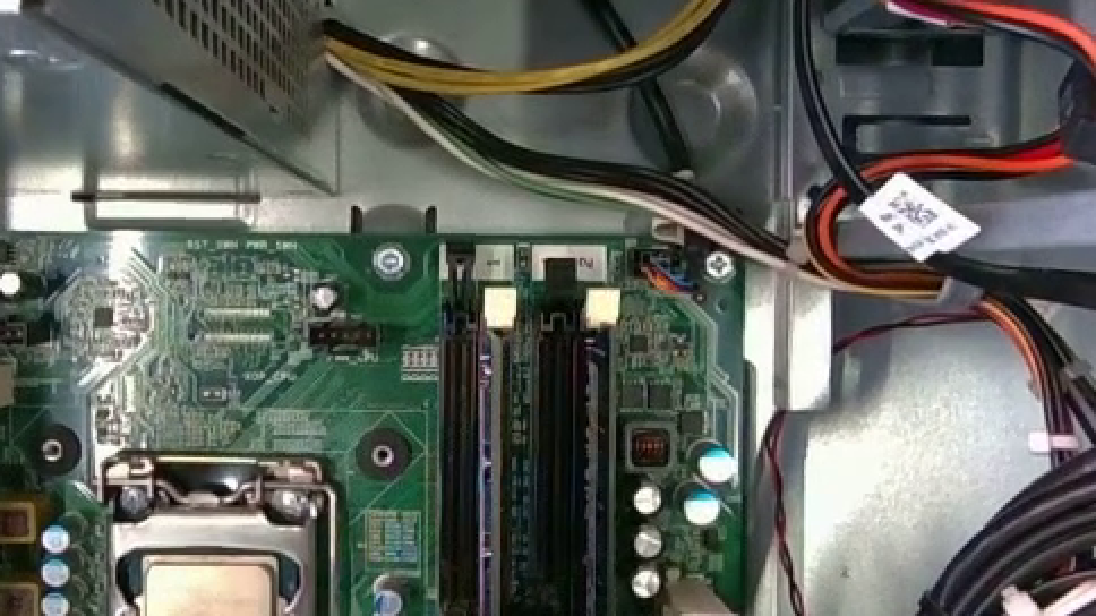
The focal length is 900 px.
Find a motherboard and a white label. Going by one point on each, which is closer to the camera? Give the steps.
Motherboard: at (69, 501), depth ~ 20.2 cm
White label: at (904, 209), depth ~ 12.8 cm
Compare the depths: 12.8 < 20.2
Answer: white label
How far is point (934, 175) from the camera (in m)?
0.156
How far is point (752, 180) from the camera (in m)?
0.206
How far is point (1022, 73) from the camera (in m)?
0.204
